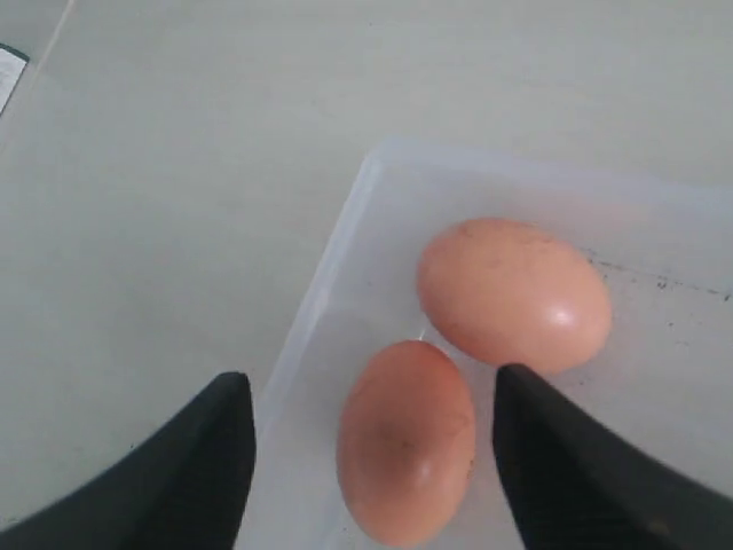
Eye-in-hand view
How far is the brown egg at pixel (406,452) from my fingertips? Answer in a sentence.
The separation between the fingertips and the brown egg at pixel (406,452) measures 1.6 in.
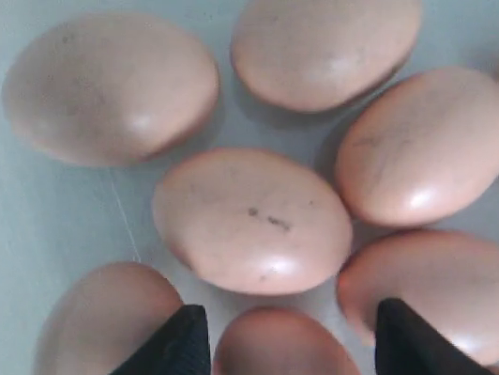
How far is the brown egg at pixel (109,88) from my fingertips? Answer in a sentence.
The separation between the fingertips and the brown egg at pixel (109,88) measures 3.1 in.
